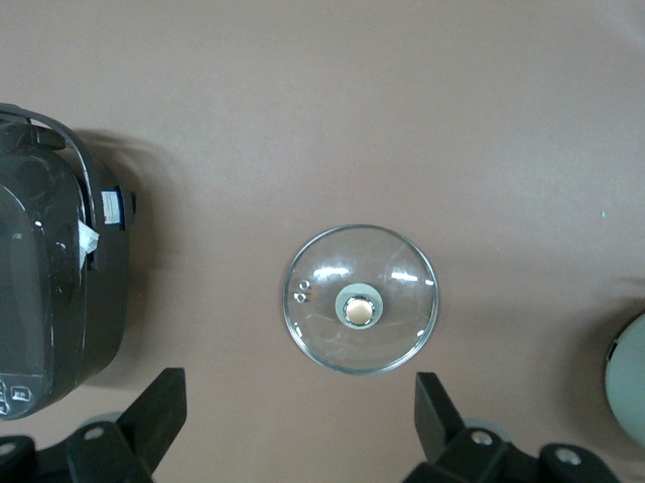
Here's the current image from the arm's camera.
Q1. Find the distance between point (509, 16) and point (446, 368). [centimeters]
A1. Roughly 53.4 cm.

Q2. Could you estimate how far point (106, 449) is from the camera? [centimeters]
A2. Estimated at 9.8 cm.

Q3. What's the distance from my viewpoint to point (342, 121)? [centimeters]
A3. 58.5 cm, roughly.

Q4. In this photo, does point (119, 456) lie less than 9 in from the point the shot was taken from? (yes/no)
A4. yes

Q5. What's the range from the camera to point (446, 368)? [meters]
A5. I'd estimate 0.619 m.

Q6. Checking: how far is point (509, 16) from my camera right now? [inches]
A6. Its depth is about 21.8 in.

